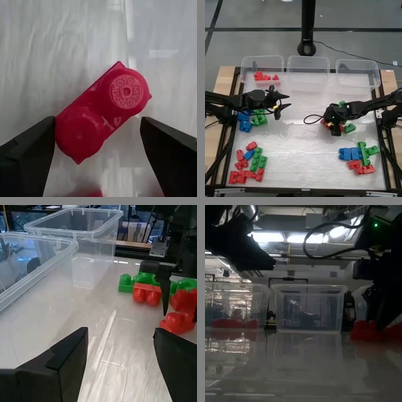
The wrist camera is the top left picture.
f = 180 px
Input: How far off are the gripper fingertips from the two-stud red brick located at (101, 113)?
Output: 0.5 in
